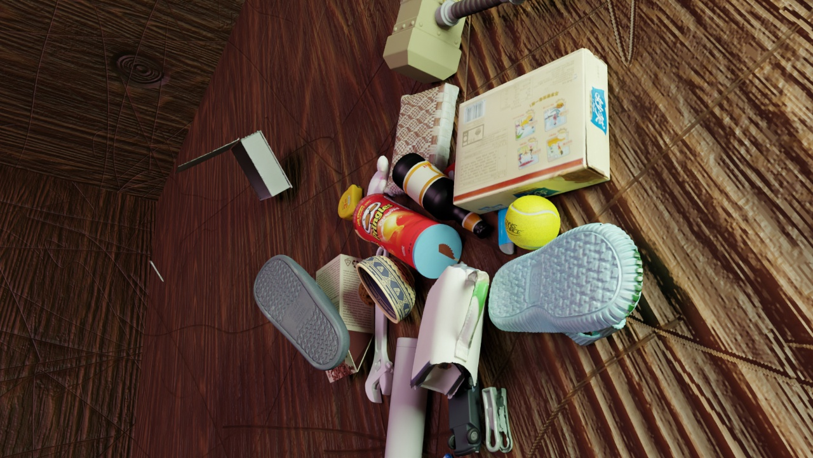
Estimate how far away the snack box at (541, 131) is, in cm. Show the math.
Edge pixels: (454, 203), (606, 64)
Actual size parallel to the image plane: about 26.1 cm
Apparent size = sqrt((606 - 454)^2 + (203 - 64)^2) = 206 px
Focal length: about 580 px
Distance = focal length * actual size / apparent size = 580 * 26.1 / 206 = 73.5 cm
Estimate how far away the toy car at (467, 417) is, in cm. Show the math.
Edge pixels: (465, 379), (465, 455)
Actual size parallel to the image plane: about 9.7 cm
Apparent size = 455 - 379 = 76 px
Distance = focal length * actual size / apparent size = 580 * 9.7 / 76 = 74.0 cm
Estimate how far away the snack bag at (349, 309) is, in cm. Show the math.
Edge pixels: (341, 253), (354, 374)
Actual size parallel to the image plane: about 21.7 cm
Apparent size = sqrt((354 - 341)^2 + (374 - 253)^2) = 122 px
Distance = focal length * actual size / apparent size = 580 * 21.7 / 122 = 103.2 cm
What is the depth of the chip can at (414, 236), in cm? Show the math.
Edge pixels: (354, 210), (458, 261)
Actual size parallel to the image plane: about 18.5 cm
Apparent size = sqrt((458 - 354)^2 + (261 - 210)^2) = 116 px
Distance = focal length * actual size / apparent size = 580 * 18.5 / 116 = 92.5 cm
